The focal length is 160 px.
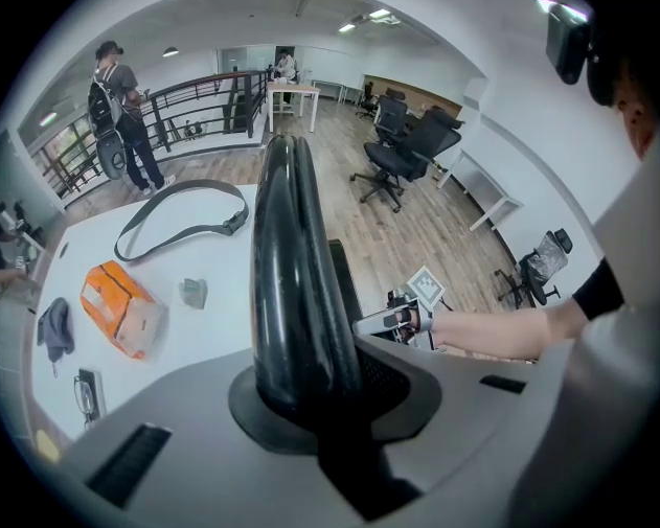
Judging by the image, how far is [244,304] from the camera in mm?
221

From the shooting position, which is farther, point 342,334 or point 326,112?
point 326,112

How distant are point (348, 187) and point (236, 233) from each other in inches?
63.66

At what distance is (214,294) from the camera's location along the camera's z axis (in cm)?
21.5

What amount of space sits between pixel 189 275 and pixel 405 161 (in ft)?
5.713

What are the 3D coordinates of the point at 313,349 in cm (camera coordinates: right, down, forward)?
(-0.8, 4.2, 7.2)

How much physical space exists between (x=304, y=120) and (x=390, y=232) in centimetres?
312.1

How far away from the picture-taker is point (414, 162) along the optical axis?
117.5cm

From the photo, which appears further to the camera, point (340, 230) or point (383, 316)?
point (340, 230)

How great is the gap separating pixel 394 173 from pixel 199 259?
4.765 ft

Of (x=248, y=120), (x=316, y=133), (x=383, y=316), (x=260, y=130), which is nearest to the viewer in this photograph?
(x=383, y=316)

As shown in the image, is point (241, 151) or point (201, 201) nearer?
point (201, 201)

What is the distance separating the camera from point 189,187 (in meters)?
0.283

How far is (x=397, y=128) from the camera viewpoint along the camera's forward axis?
1577 mm

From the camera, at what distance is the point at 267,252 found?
0.245 ft

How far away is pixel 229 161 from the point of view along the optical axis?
1527 millimetres

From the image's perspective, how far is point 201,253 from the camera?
0.234 meters

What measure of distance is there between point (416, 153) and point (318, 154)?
4.488 feet

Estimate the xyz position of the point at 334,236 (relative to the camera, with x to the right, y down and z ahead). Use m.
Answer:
(0.034, -0.223, 1.272)

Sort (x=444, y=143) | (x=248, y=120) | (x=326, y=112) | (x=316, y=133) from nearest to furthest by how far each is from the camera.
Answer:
1. (x=444, y=143)
2. (x=248, y=120)
3. (x=316, y=133)
4. (x=326, y=112)

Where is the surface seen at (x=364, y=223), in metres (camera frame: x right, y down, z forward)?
(0.320, -0.378, 1.414)

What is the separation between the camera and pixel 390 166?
1.152 metres

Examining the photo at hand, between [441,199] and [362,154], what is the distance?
56.07 inches
